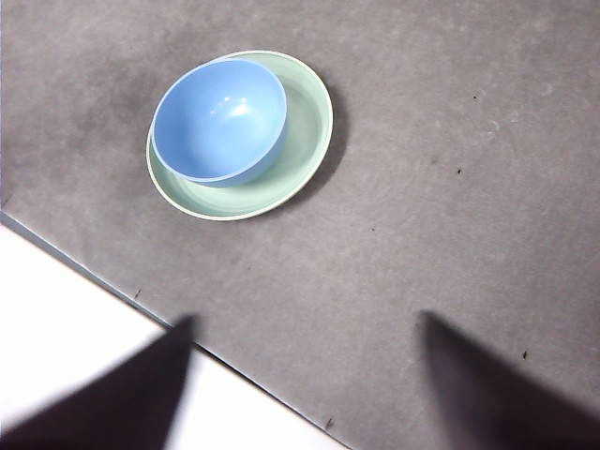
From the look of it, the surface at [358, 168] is 0.415 meters from the camera.
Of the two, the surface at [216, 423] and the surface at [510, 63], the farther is the surface at [510, 63].
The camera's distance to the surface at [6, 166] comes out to 0.515 meters.
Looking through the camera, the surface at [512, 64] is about 0.421 meters away.
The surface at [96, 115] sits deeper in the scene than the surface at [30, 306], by 0.079 meters.
